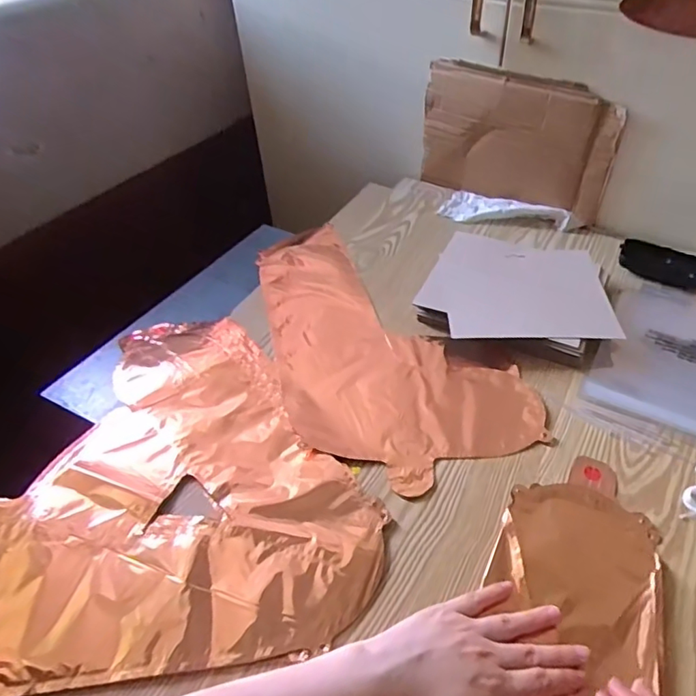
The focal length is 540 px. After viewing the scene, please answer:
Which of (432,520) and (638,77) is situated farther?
(638,77)

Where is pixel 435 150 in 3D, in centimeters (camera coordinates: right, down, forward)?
(14.2, -31.6, 88.2)

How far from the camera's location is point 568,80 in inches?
27.51

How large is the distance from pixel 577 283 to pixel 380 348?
26.1cm

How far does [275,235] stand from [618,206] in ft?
1.70

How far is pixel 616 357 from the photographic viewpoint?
1.944 feet

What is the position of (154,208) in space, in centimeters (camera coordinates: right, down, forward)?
(-35.0, -25.3, 104.0)

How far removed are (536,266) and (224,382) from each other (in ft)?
1.34

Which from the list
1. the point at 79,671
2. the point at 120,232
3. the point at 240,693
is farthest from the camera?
the point at 120,232

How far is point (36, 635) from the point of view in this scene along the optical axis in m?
0.42

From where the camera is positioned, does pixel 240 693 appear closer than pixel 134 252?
Yes

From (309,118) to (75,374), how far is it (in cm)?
86.4

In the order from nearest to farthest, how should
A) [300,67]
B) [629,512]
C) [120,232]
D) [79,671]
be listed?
[79,671] → [629,512] → [120,232] → [300,67]

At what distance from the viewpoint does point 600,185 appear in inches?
29.92

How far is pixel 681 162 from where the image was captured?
70.8 centimetres

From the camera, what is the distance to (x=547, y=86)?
722 millimetres

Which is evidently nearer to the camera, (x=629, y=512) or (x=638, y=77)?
(x=629, y=512)

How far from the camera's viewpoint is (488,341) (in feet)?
2.00

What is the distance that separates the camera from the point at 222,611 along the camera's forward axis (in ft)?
1.36

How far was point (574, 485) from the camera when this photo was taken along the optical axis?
47.8cm

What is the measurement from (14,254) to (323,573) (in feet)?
2.33

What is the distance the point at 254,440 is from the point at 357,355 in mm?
156

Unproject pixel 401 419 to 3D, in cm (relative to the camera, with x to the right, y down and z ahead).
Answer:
(5.6, 7.3, 54.6)
